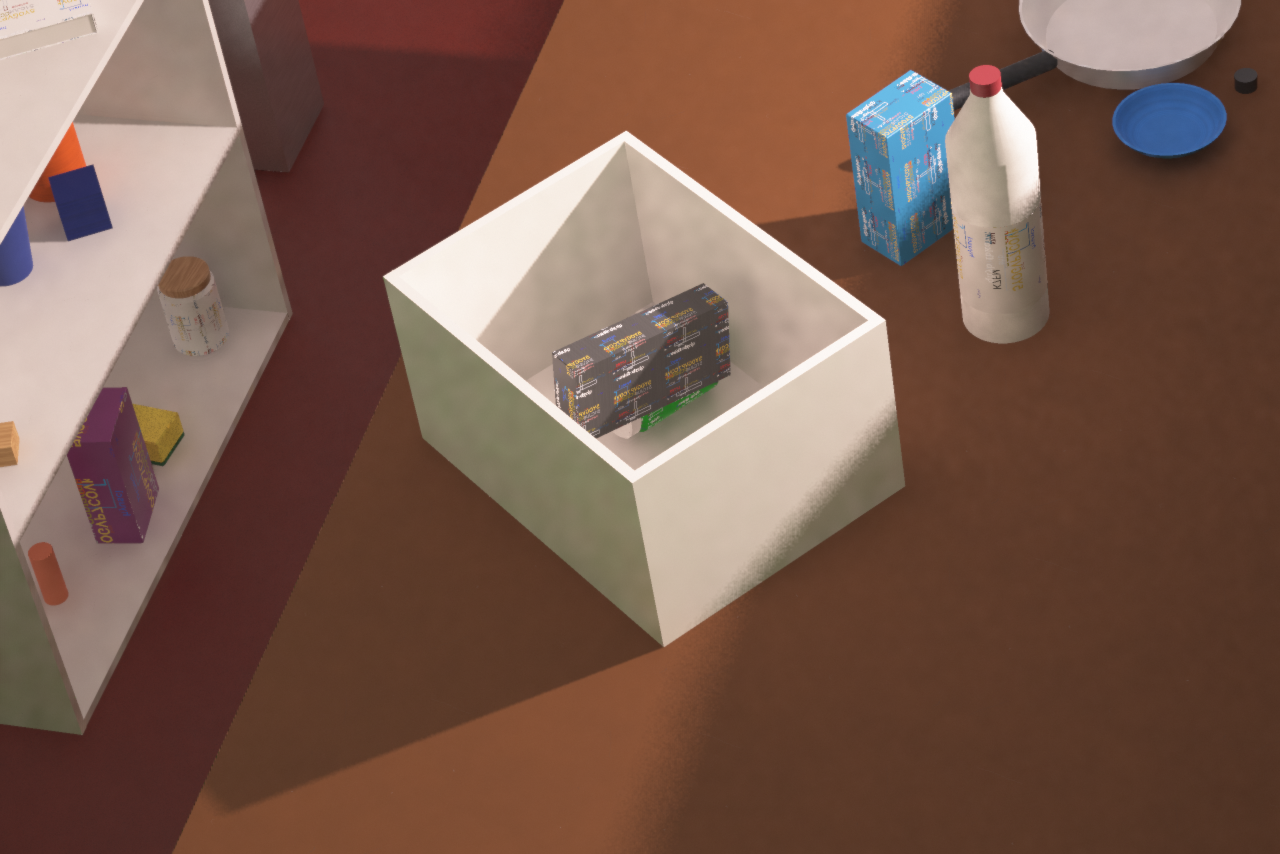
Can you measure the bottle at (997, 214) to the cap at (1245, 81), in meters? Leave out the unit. 0.5
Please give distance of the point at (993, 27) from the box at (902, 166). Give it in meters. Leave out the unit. 0.4
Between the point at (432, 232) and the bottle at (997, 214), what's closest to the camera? bottle at (997, 214)
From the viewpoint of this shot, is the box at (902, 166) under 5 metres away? Yes.
